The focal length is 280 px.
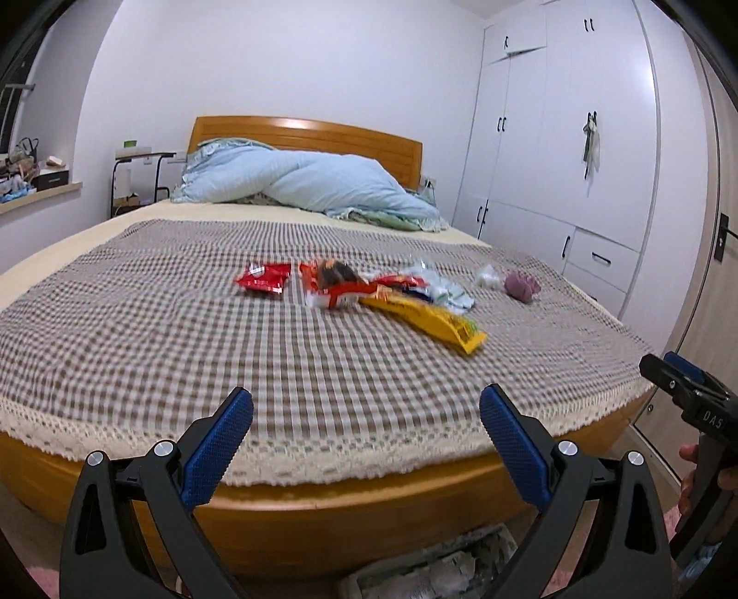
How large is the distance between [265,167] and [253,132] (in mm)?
647

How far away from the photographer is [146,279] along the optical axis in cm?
34.3

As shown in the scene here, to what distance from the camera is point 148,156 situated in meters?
1.27

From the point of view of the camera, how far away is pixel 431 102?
182.9 cm

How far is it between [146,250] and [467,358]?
60.4 cm

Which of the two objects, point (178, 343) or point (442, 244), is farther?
point (442, 244)

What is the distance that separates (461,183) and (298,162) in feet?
5.03

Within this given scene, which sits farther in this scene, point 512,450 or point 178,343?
point 178,343

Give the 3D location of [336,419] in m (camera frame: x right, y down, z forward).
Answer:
(-0.021, 0.084, 0.206)

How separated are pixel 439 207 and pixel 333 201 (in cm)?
137.8

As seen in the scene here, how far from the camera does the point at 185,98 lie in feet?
4.41

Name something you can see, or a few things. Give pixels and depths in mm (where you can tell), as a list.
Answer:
- red-and-white wrapper (332, 288): 352 mm
- bedside stand (139, 180): 1396 mm
- red packet (264, 278): 379 mm
- yellow packet (427, 320): 345 mm
- checked bedspread (139, 332): 231 mm
- clear trash bag (438, 567)

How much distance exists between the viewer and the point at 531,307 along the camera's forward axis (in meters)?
0.57

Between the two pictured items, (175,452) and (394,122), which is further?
(394,122)

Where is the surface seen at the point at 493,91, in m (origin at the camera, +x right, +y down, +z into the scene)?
(1.050, -1.783, 1.629)

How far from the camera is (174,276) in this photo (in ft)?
1.29

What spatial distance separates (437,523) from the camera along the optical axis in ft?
0.79

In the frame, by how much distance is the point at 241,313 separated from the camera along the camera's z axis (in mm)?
312
